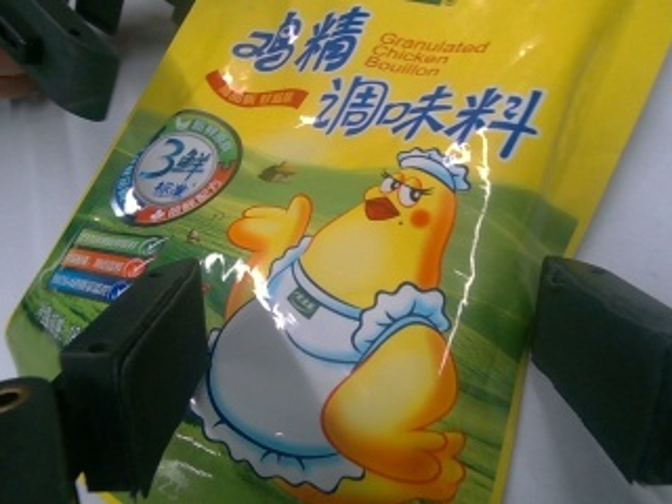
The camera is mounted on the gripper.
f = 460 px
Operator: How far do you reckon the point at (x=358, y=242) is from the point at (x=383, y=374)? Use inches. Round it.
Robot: About 1 inch, straight-line.
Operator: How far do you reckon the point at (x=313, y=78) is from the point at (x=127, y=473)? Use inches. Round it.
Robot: About 4 inches, straight-line.
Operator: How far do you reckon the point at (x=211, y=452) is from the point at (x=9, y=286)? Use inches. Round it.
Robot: About 5 inches, straight-line.
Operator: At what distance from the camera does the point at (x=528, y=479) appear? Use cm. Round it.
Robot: Somewhere near 9 centimeters.
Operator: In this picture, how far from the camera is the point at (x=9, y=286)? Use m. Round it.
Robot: Looks like 0.17 meters.
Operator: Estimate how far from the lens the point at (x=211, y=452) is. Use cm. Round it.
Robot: About 10 centimeters.
